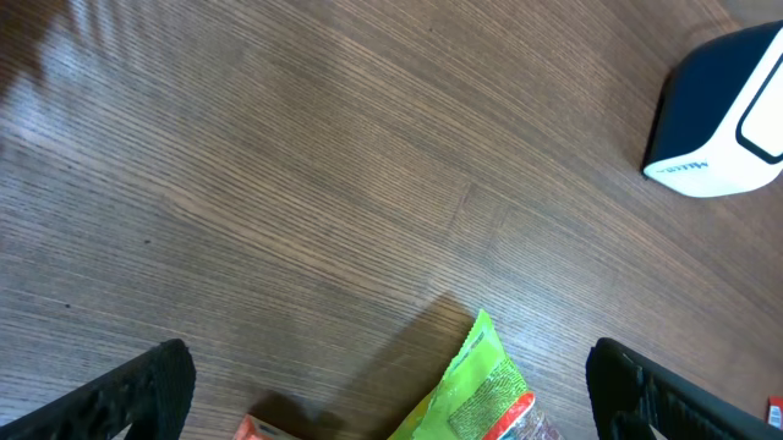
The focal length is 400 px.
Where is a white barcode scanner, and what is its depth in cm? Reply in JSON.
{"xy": [713, 157], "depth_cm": 29.4}
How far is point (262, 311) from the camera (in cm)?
22.7
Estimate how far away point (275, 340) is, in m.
0.231
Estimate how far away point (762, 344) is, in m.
0.433
